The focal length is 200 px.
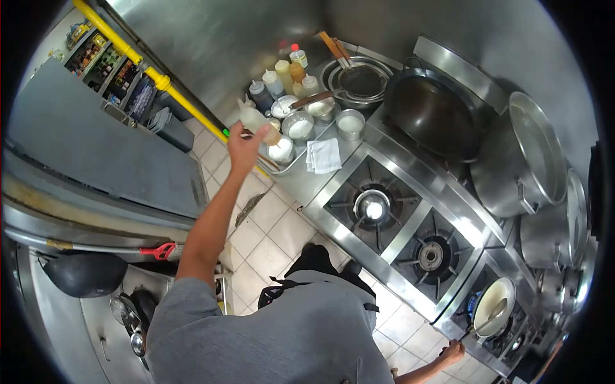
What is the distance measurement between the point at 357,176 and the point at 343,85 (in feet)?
1.45

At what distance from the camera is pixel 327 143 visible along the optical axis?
2.692 feet

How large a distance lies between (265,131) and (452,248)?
2.728 feet

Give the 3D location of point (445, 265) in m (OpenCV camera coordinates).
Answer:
(0.634, 0.334, 0.664)

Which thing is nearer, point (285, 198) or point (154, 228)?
point (154, 228)

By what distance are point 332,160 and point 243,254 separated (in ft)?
4.00

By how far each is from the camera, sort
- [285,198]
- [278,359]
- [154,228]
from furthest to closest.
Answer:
[285,198], [154,228], [278,359]

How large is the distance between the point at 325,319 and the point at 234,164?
379mm

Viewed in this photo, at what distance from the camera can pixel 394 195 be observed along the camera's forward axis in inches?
29.59

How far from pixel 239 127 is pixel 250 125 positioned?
3.5 cm

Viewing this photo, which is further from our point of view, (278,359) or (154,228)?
(154,228)

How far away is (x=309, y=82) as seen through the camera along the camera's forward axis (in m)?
0.78

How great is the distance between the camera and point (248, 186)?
1700 mm

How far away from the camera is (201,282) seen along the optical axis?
272 mm

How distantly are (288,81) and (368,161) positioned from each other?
1.676 ft

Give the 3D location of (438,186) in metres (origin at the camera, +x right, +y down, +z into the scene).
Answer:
(0.575, -0.017, 0.697)

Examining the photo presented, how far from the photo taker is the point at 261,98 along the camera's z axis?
2.637ft

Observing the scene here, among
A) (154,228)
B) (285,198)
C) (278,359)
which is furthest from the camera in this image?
(285,198)

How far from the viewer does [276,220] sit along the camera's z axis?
1596 millimetres

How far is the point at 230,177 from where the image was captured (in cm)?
43.6

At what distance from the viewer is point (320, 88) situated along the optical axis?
80.6 centimetres

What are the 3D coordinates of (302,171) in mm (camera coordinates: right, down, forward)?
(-5, -84, 840)

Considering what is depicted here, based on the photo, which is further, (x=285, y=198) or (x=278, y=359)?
(x=285, y=198)
